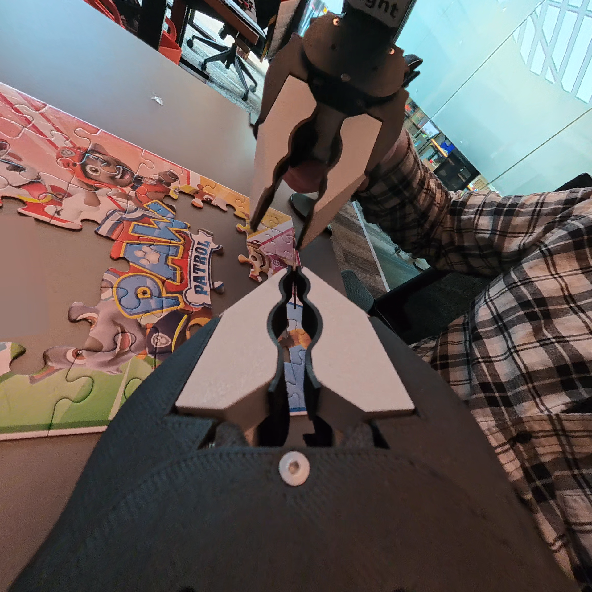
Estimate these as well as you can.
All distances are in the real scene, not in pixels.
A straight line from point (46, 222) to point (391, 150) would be 0.287 metres long.
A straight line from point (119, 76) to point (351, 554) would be 0.404 metres long.
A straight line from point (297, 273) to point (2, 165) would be 0.192 metres long.
